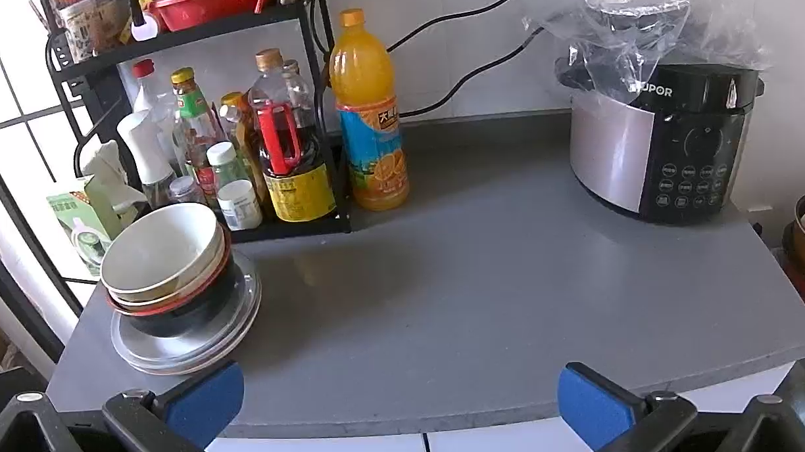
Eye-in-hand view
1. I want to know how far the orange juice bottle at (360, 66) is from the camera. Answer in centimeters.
58.7
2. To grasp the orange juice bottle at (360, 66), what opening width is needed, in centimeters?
7.7
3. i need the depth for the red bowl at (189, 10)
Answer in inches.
20.9
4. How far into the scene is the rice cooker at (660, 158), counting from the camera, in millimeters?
533
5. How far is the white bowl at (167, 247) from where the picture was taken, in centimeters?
56.0
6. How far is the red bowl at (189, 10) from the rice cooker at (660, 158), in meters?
0.621
